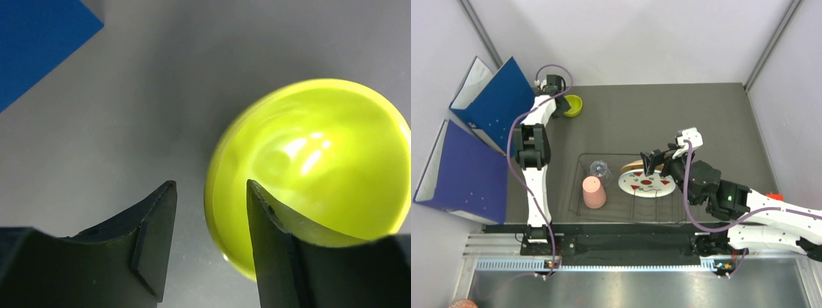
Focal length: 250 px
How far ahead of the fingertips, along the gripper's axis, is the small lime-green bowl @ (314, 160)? 2.0 cm
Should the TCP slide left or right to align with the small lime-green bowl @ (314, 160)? right
